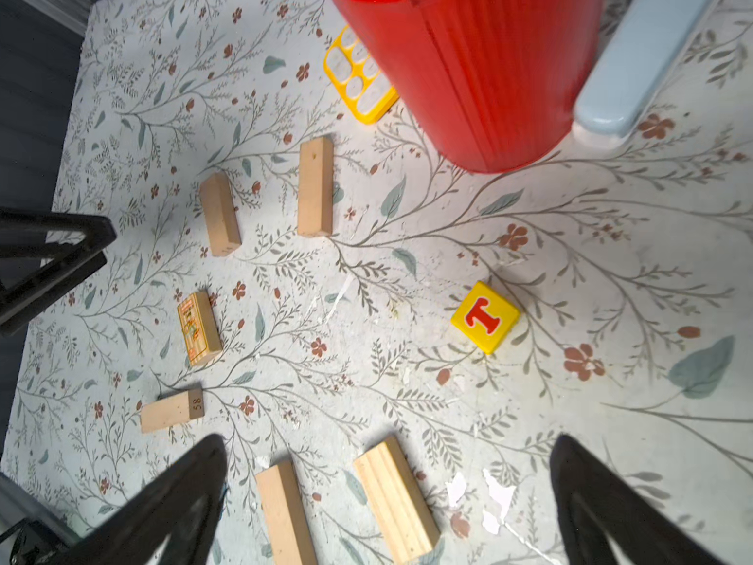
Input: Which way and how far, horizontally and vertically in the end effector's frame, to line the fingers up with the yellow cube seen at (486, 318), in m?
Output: In the end effector's frame, pointing the fingers straight at the yellow cube seen at (486, 318) calls for a shift of 0.057 m to the right and 0.021 m down.
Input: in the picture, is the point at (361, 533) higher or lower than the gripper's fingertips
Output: The point at (361, 533) is lower in the picture.
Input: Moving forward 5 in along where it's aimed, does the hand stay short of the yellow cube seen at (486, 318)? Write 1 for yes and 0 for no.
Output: 0
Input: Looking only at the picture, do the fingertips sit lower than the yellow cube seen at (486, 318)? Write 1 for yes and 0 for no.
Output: 1.
